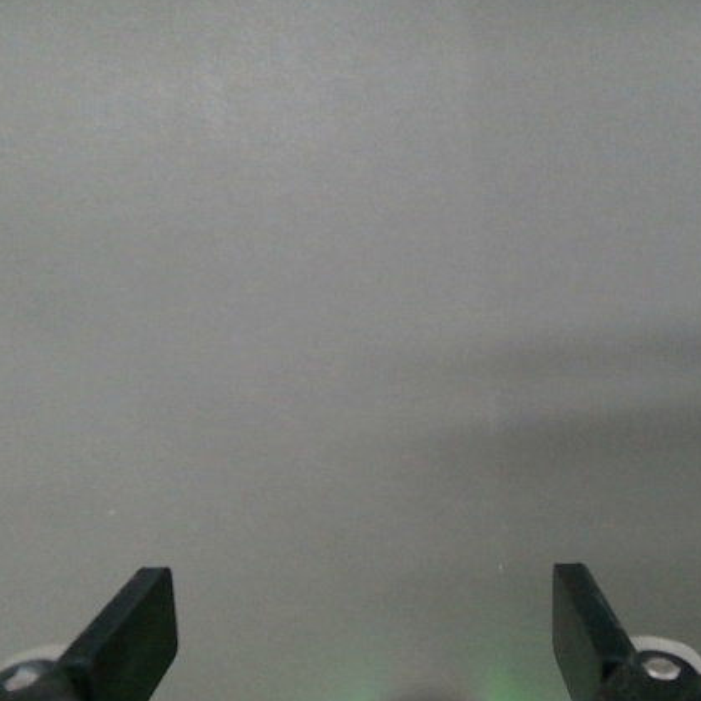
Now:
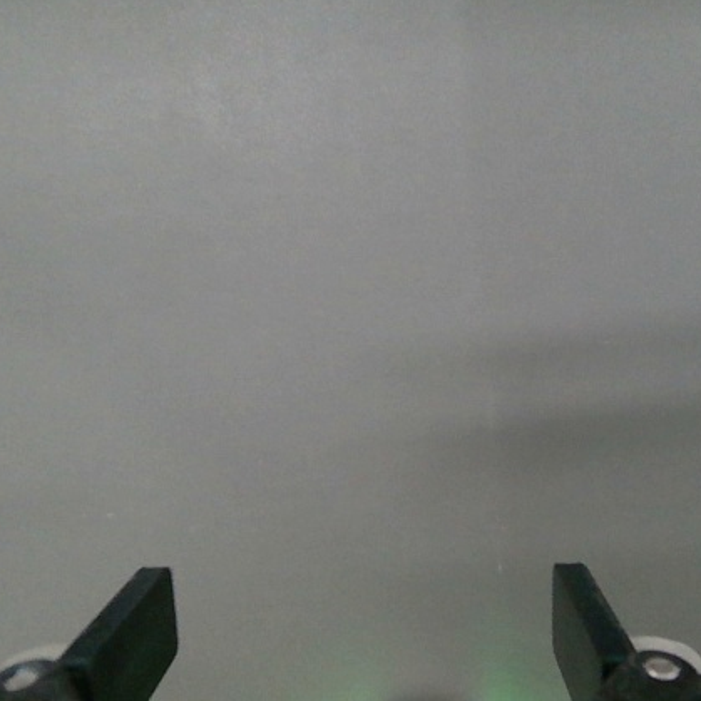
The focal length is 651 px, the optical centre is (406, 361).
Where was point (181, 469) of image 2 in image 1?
[183, 467]
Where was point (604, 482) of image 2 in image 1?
[606, 483]
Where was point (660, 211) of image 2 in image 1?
[662, 213]
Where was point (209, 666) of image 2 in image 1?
[210, 665]
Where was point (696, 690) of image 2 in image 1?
on the gripper
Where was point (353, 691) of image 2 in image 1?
[354, 691]
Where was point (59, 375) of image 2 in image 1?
[62, 373]
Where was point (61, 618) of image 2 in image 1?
[61, 616]
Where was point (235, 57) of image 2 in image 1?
[241, 57]
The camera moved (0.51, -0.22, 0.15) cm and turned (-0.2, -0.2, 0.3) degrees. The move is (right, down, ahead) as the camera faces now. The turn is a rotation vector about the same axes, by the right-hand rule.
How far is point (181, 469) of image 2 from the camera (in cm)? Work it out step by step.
Same point in image 1: (183, 467)
Lens distortion: small
Without the rotation = (183, 467) rotated by (0.2, 0.2, -0.3) degrees = (186, 466)
Parallax in x = 186 - 181 = 5 px, too small to triangulate
Depth by eye ≈ 62.1 cm
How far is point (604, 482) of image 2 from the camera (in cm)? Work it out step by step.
Same point in image 1: (606, 483)
Lens distortion: small
Without the rotation = (606, 483) rotated by (0.2, 0.2, -0.3) degrees = (609, 480)
Parallax in x = 609 - 604 = 5 px, too small to triangulate
Depth by eye ≈ 62.5 cm
